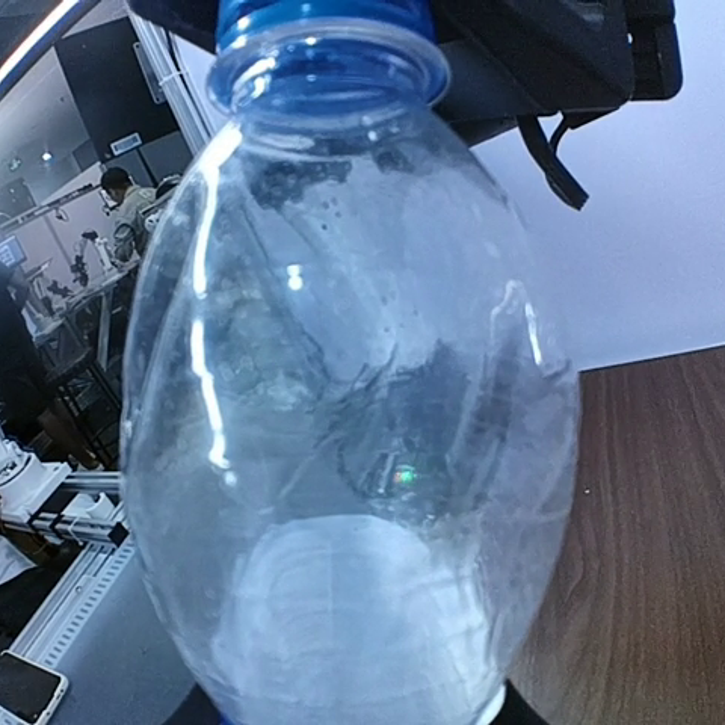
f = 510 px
**Question:** Compute the left/right, up/down and forward/back components of the move to the bottle near (x=351, y=378), in the hand frame. Use a full sentence.
**Answer:** Getting the fingertips onto the bottle near (x=351, y=378) requires moving 0.1 centimeters left, 6.3 centimeters up and 1.3 centimeters back.

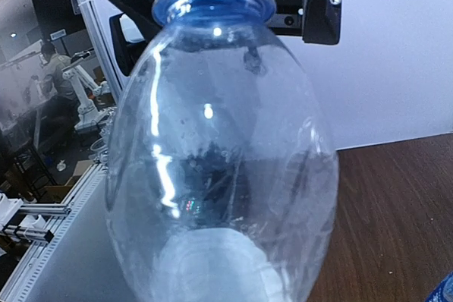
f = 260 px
**Question:** Compute the left/right, up/down and forward/back components of the move to the bottle near (x=226, y=103), in the hand frame. Use a full sentence.
**Answer:** Getting the fingertips onto the bottle near (x=226, y=103) requires moving 0.1 centimeters right, 7.4 centimeters up and 0.9 centimeters back.

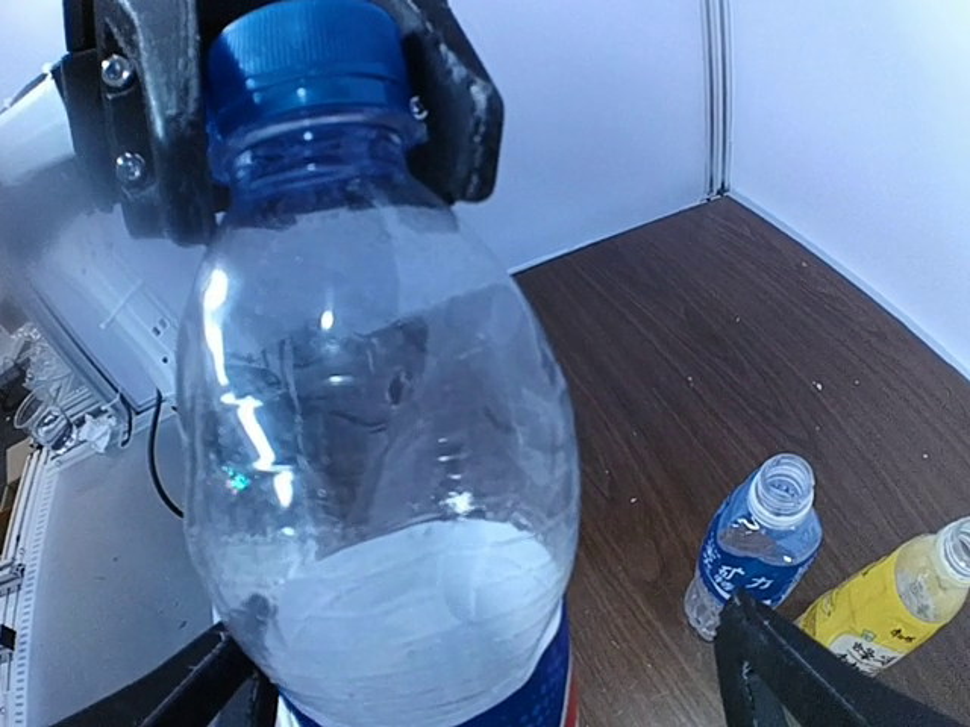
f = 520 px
**Question:** Compute the left/right, up/down and forward/back components of the move to the yellow bottle near (x=898, y=602), in the hand frame. Use a full sentence.
**Answer:** Getting the fingertips onto the yellow bottle near (x=898, y=602) requires moving 19.2 centimeters right, 8.9 centimeters down and 5.1 centimeters forward.

